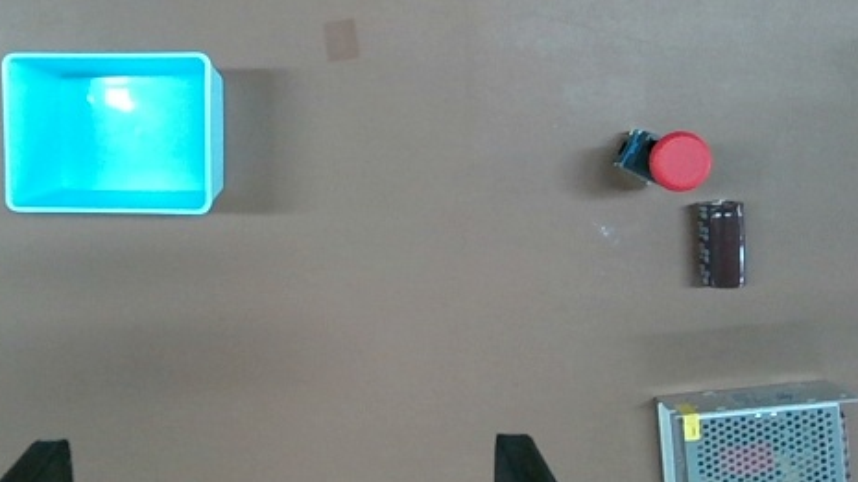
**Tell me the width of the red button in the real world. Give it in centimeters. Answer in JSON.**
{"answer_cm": 3.8}

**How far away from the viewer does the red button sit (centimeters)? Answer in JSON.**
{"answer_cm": 45.0}

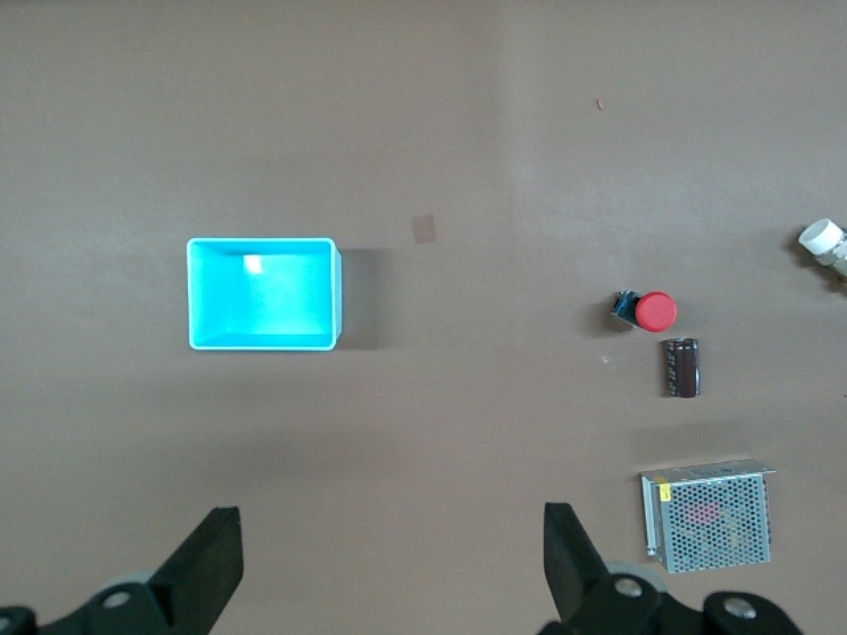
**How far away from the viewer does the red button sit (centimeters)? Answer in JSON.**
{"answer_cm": 47.8}

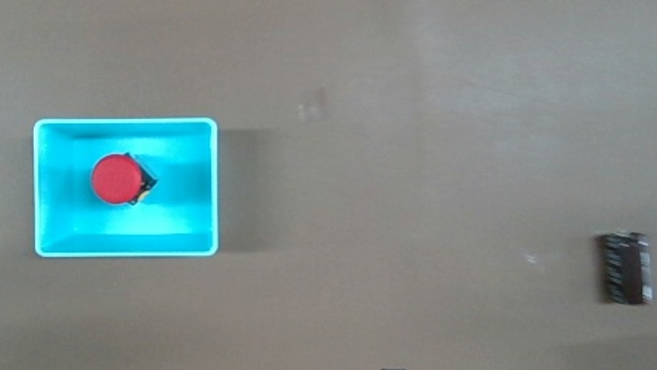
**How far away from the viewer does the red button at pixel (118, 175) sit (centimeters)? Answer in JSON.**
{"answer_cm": 43.7}

